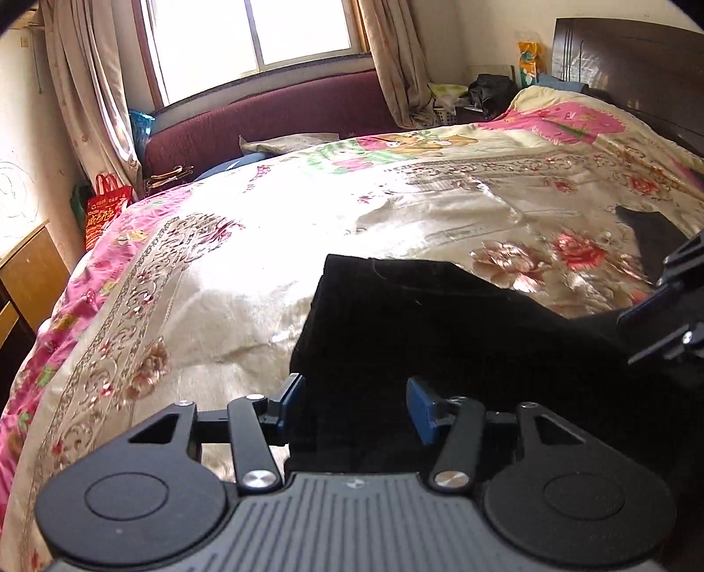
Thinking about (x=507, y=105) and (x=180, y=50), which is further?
(x=180, y=50)

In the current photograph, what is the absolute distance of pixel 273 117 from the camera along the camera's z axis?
5.555 feet

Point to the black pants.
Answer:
(431, 317)

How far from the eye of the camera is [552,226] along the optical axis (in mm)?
419

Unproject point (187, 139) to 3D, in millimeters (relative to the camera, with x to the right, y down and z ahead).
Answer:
(-1013, -1019, 1613)

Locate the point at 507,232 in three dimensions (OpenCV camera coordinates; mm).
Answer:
(214, -104, 417)

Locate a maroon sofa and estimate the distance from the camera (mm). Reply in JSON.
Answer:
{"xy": [273, 118], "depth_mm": 1695}

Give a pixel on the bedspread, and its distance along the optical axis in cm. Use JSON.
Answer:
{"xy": [219, 273], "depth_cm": 39.7}

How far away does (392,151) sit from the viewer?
2.748 ft

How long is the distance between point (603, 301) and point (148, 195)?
6.304 feet

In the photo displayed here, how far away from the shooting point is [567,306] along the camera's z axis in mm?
292

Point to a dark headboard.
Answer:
[629, 57]

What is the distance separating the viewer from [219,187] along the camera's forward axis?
0.855m

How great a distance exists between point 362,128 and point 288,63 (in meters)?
0.721

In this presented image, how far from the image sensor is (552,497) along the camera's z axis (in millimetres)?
48

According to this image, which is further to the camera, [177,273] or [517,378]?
[177,273]

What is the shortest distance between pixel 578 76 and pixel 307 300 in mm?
1597

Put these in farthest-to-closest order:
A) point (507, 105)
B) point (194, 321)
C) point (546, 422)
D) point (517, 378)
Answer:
point (507, 105), point (194, 321), point (517, 378), point (546, 422)

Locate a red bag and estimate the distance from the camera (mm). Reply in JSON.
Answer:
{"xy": [105, 206], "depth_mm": 1507}

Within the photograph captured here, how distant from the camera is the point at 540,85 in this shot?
43.38 inches

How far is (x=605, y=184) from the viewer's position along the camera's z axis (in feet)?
1.776

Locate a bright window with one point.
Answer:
(250, 34)

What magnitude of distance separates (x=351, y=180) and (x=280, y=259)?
0.343 metres
